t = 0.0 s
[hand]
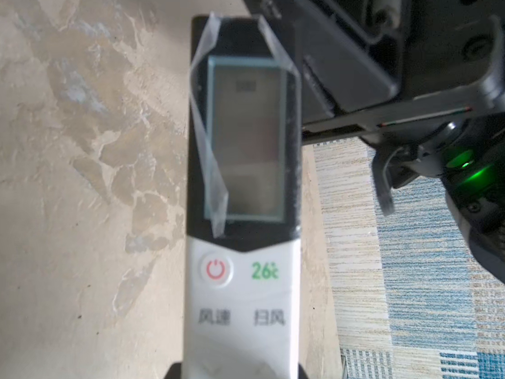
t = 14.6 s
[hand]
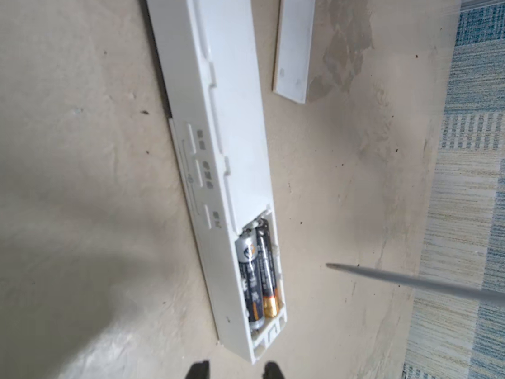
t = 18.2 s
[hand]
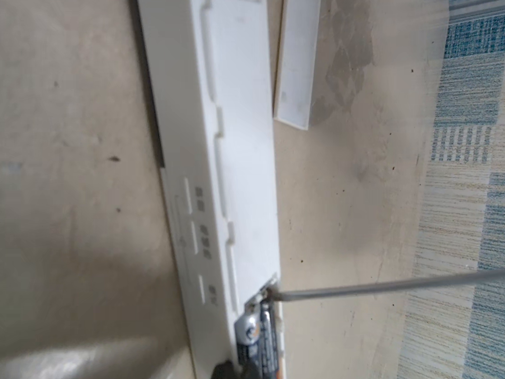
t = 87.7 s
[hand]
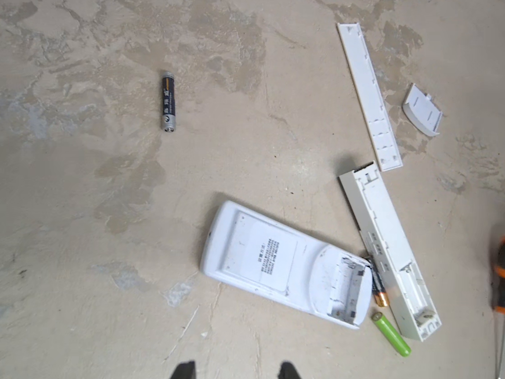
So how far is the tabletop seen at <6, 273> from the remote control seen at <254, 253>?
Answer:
16.1 cm
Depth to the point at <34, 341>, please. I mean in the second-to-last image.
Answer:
6.2 cm
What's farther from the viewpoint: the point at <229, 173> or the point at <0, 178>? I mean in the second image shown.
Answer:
the point at <229, 173>
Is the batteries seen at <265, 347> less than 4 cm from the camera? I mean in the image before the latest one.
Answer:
nope
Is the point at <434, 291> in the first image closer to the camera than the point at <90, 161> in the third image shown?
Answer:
nope
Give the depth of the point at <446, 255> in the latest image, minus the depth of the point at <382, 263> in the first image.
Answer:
-31.2 cm
